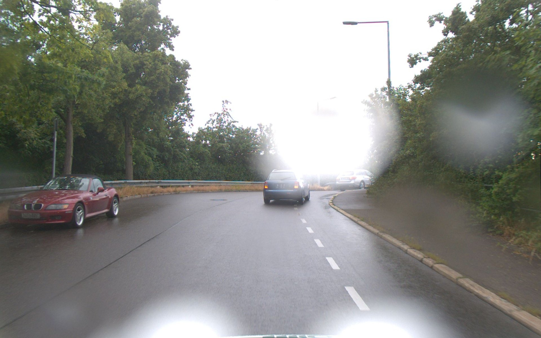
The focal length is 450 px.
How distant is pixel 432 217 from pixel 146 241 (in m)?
8.06

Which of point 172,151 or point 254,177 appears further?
point 254,177

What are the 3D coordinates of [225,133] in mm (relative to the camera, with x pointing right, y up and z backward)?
(-4308, 2712, -39952)

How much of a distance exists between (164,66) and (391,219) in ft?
46.9

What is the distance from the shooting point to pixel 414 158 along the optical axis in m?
15.3

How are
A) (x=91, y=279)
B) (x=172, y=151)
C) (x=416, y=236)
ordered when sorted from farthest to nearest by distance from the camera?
(x=172, y=151), (x=416, y=236), (x=91, y=279)

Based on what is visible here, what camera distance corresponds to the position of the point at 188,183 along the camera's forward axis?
2985cm

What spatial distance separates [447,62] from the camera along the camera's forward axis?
11.7 metres

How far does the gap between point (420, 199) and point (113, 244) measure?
30.1ft

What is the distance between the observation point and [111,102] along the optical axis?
1859cm

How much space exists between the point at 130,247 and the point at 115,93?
14.1 m

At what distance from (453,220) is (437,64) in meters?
3.89

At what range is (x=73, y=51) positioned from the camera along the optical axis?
13351 millimetres

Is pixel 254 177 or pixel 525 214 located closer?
pixel 525 214

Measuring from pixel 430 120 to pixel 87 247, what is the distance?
9282 mm

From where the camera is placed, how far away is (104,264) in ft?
23.8

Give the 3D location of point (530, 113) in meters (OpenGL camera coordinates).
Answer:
(5.22, 1.02, -9.28)

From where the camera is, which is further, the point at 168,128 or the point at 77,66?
the point at 168,128

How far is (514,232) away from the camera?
9.52 m

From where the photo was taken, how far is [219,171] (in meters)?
37.6

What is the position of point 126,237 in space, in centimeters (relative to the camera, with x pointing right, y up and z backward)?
(-327, -149, -1004)

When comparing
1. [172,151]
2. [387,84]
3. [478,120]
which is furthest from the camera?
[172,151]

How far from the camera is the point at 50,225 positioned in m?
11.3
